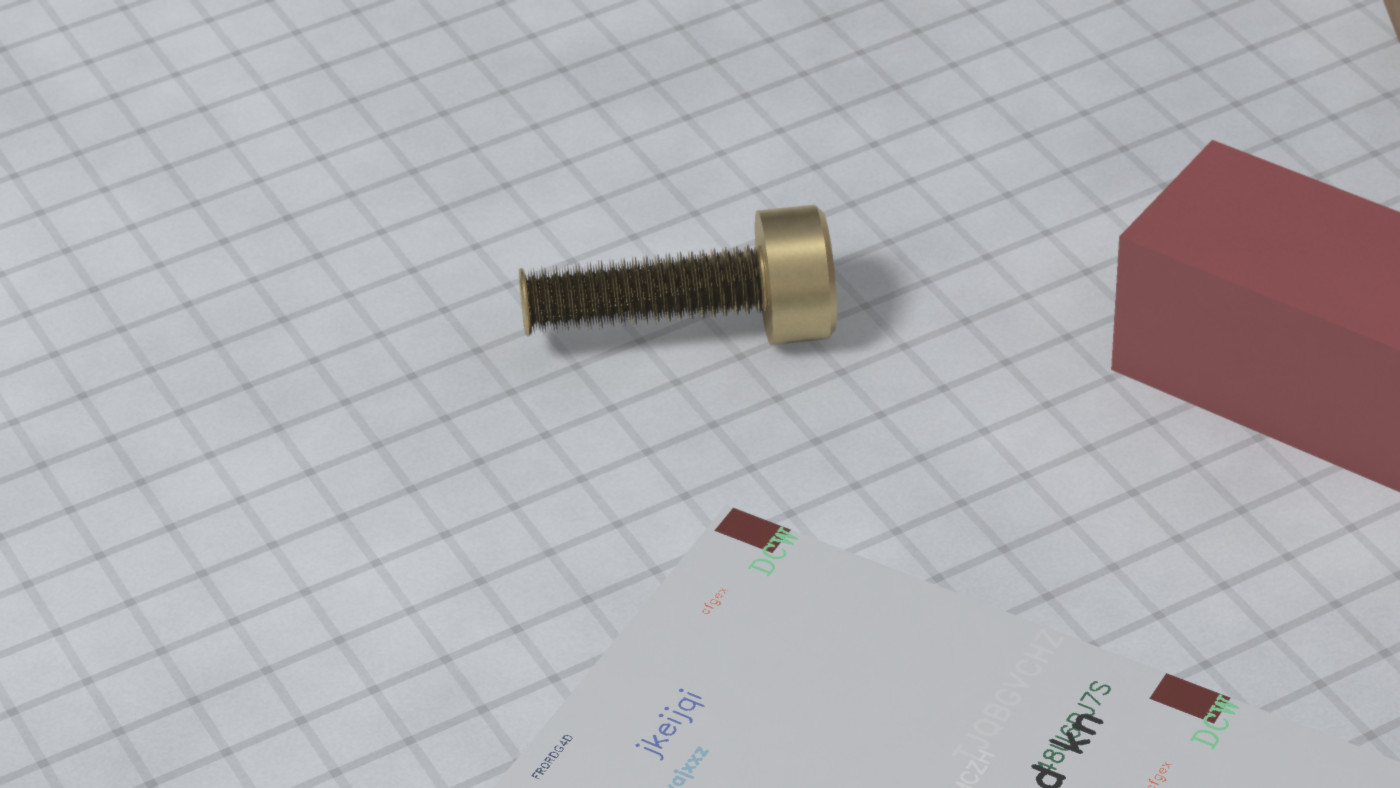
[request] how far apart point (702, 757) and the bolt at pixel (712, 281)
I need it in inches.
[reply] 5.8 inches.
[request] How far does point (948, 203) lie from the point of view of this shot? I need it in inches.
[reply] 33.7 inches.
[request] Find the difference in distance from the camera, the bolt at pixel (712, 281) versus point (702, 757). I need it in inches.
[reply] 4.4 inches.
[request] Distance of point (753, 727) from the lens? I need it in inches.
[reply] 27.6 inches.
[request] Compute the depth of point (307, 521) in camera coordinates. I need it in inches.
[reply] 30.8 inches.
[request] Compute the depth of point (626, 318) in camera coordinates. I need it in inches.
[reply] 32.1 inches.
